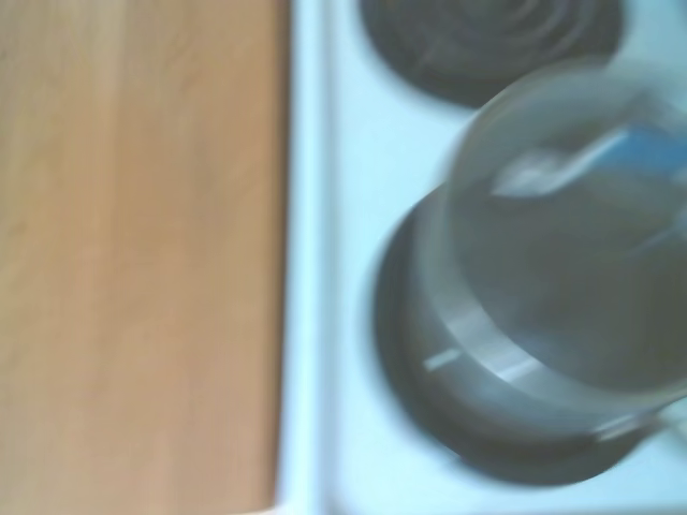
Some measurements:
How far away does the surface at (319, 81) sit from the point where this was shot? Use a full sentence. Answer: Measured from the camera, the surface at (319, 81) is 41.6 centimetres away.
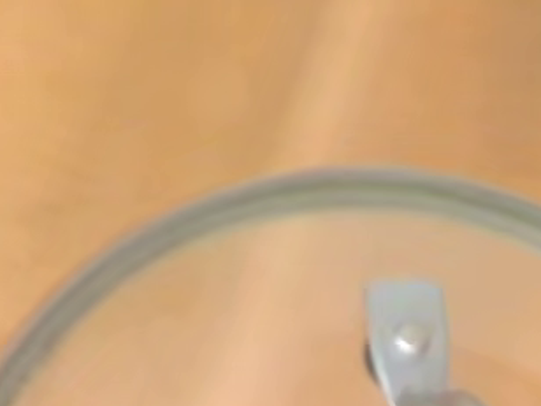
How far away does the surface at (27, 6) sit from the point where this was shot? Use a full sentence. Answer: Measured from the camera, the surface at (27, 6) is 32.0 centimetres away.
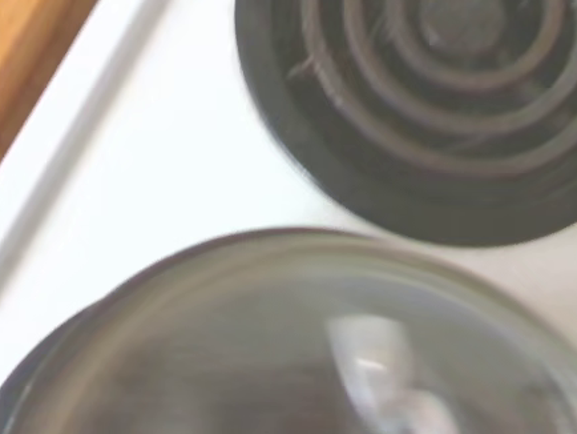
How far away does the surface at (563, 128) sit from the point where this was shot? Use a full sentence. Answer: Measured from the camera, the surface at (563, 128) is 32.1 centimetres away.
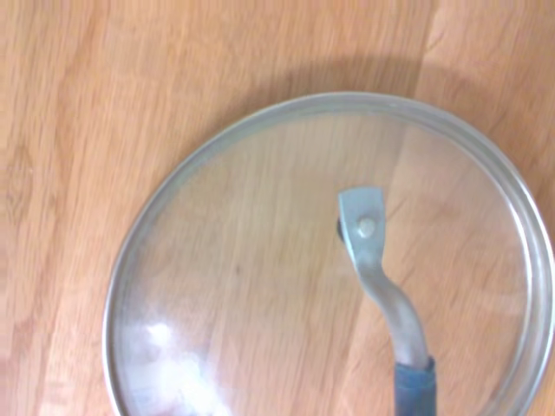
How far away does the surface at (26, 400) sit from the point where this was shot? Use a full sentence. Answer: Measured from the camera, the surface at (26, 400) is 17.3 centimetres away.
